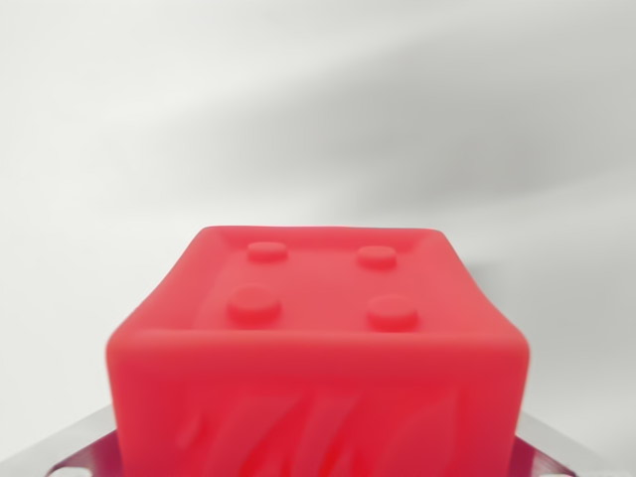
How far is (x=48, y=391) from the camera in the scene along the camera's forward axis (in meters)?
0.294

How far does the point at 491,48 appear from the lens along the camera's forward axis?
23.6cm

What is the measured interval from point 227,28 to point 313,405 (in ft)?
0.689

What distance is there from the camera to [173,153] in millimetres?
252

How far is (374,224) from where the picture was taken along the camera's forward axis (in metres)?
0.262

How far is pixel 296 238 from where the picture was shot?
0.327 feet

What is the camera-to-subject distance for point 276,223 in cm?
26.3

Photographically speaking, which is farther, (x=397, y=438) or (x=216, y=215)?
(x=216, y=215)

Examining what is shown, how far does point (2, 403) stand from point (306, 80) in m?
0.256

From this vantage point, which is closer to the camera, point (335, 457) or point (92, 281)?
point (335, 457)

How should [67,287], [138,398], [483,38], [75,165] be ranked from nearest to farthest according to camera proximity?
[138,398] < [483,38] < [75,165] < [67,287]

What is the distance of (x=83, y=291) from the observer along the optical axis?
0.904 feet

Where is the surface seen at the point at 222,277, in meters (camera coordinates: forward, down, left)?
(0.084, 0.006, 0.017)

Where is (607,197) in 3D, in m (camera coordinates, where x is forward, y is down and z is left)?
(0.256, -0.022, -0.142)

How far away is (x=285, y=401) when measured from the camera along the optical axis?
68 millimetres

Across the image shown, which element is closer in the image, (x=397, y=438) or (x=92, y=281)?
(x=397, y=438)

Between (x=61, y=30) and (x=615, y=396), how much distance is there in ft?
1.145

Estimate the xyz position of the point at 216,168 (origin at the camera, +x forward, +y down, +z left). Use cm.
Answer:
(25.4, -3.6, 5.6)

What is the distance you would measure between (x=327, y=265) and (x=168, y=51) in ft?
0.624

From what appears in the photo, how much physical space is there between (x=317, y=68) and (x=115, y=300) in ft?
0.538

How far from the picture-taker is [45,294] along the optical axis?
27.6cm

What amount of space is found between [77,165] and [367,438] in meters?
0.235

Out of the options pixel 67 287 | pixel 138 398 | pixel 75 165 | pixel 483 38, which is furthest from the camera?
pixel 67 287
